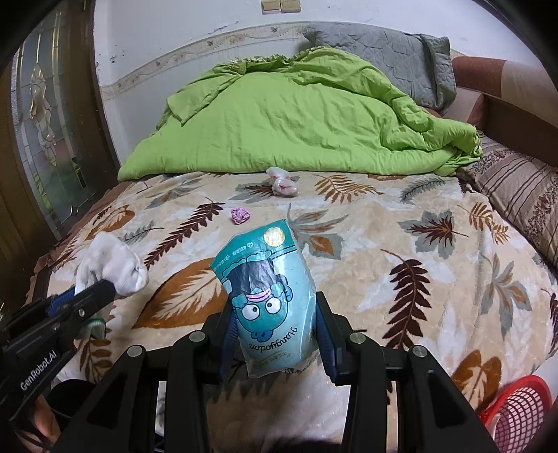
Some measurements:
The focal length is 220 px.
How far off is the pink wad seen at column 240, row 215 from whoever took this picture? Roughly is fine. Reply in plain English. Not visible? Then just say n/a.
The camera is 15 in from the pink wad seen at column 240, row 215.

Give me the depth of the point at column 428, row 253. Roughly is fine. Reply in plain English.
The camera is 10 in from the point at column 428, row 253.

How far is the teal packet from me, looking through this camera? Roughly is fine. Reply in plain English. Not visible? Then just say n/a.
The camera is 4 in from the teal packet.

Can you tell how far the point at column 330, row 215 is from the camera? Roughly is fine. Reply in plain English.
That's 15 in.

